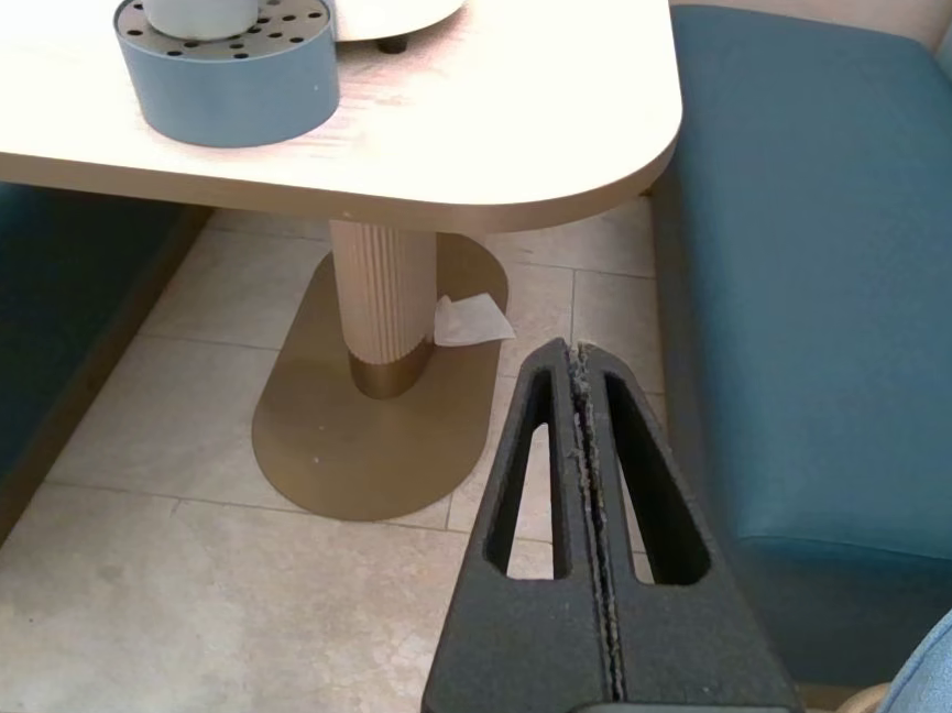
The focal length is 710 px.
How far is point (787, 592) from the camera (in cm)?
67.0
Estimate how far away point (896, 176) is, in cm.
96.7
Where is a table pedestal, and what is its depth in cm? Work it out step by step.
Location: (374, 402)
Edges: (278, 356), (492, 393)
Size in pixels = sqrt((492 - 278)^2 + (393 - 356)^2) = 217 px
Physical size ≈ 38.1 cm
Depth = focal length * physical size / size in pixels = 710 * 38.1 / 217 = 124.7 cm
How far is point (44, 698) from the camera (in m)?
0.87
